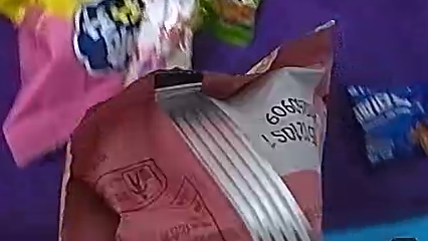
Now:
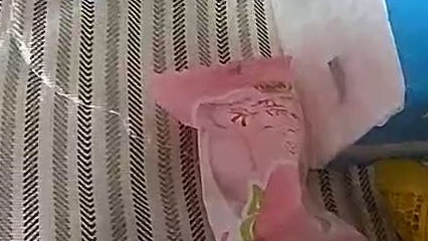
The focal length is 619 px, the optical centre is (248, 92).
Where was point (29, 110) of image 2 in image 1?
out of view
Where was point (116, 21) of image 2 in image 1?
out of view
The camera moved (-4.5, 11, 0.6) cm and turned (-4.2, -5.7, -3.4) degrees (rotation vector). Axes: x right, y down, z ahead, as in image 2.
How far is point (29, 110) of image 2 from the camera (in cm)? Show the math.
In image 1: out of view, so can't triangulate
Depth: about 17.6 cm
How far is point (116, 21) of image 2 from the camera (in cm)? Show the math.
In image 1: out of view, so can't triangulate
Depth: about 19.9 cm
